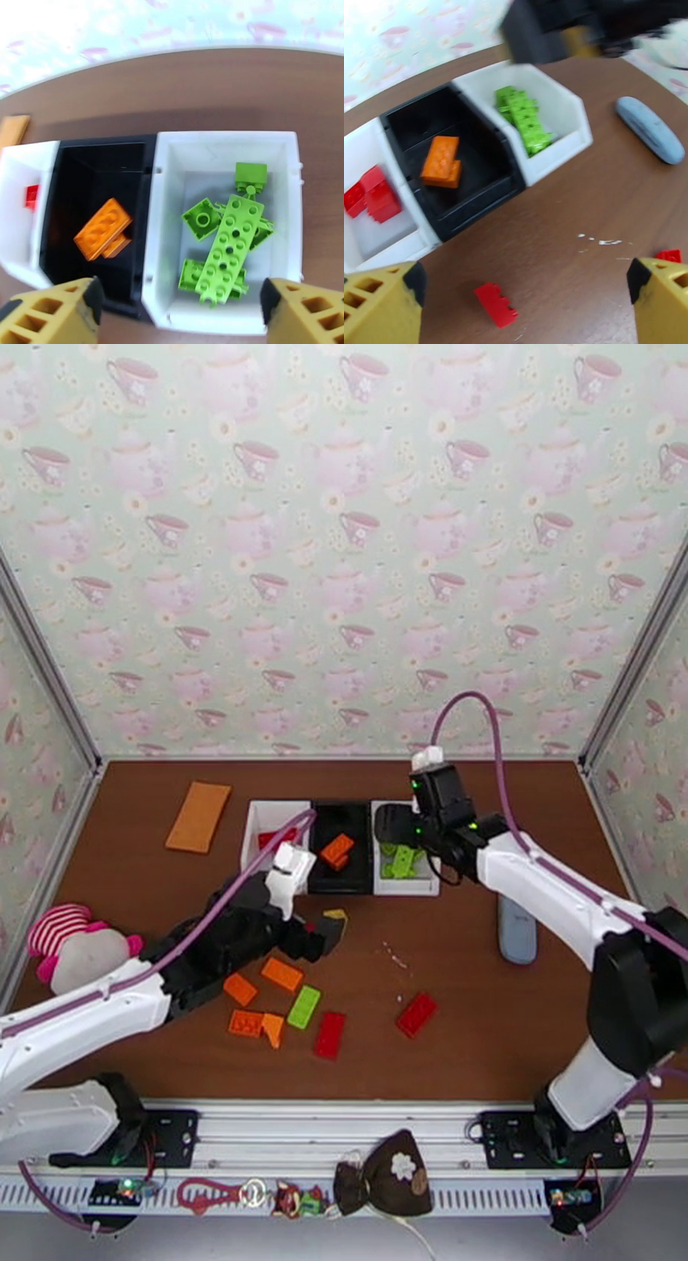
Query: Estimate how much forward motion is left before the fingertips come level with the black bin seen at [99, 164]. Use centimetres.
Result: Around 19 cm
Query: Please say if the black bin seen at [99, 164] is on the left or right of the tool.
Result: Left
